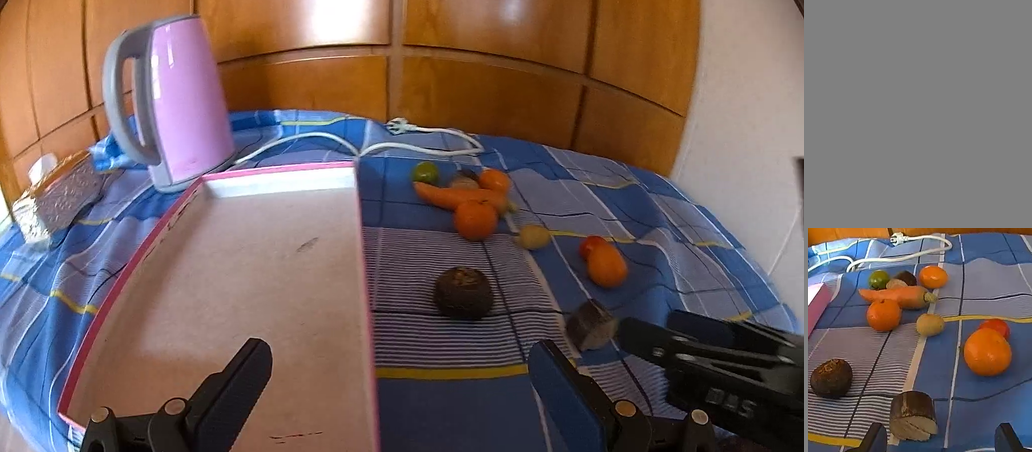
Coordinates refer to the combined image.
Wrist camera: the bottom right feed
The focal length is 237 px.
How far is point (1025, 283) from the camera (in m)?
0.302
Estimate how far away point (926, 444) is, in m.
0.160
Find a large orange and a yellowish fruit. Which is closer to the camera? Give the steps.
Large orange: at (987, 351), depth ~ 18.4 cm
Yellowish fruit: at (930, 324), depth ~ 23.8 cm
Compare the depths: 18.4 < 23.8
Answer: large orange
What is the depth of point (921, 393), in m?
0.165
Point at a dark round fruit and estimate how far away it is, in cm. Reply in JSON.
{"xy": [830, 378], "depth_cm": 19.3}
